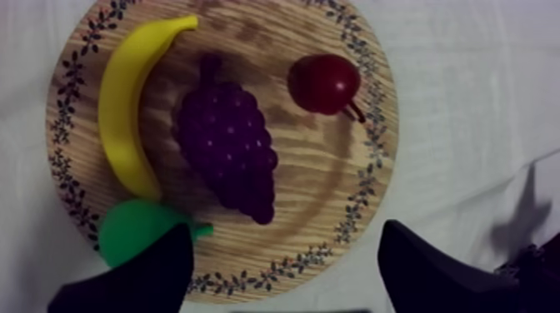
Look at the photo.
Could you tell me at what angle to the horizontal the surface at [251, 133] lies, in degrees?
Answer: 21°.
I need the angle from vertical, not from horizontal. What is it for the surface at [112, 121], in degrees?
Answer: 83°.
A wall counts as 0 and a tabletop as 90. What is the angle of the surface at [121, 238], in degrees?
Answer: 61°.
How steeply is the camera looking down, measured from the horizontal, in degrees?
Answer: 75°.
